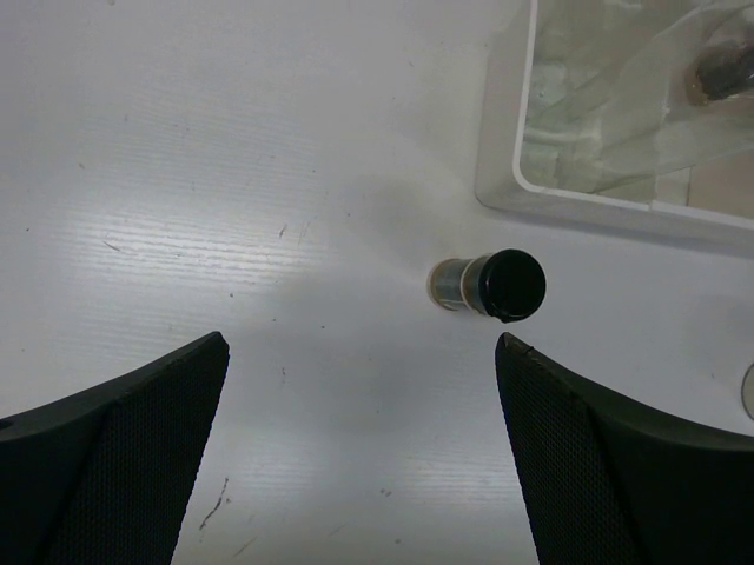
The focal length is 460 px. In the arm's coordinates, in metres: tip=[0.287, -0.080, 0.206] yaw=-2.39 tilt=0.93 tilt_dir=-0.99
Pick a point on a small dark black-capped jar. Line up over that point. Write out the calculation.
Small dark black-capped jar: at (501, 285)
Going straight down, the gripper lands at: (313, 317)
Offset right in the picture ≈ 0.095 m
Offset up in the picture ≈ 0.021 m
Picture right, in the arm's axes = (cos(yaw), sin(yaw)) = (cos(-2.39), sin(-2.39)) = (-0.731, -0.683)
Picture up, in the arm's axes = (-sin(yaw), cos(yaw)) = (0.683, -0.731)
Move = offset right * picture right + offset up * picture up = 0.095 * (-0.731, -0.683) + 0.021 * (0.683, -0.731) = (-0.055, -0.080) m
New position = tip + move = (0.287, -0.080) + (-0.055, -0.080) = (0.232, -0.160) m
Distance to move = sqrt((-0.055)^2 + (-0.080)^2) = 0.097 m
Lined up already (within 0.02 m)? 0.097 >= 0.02, so no
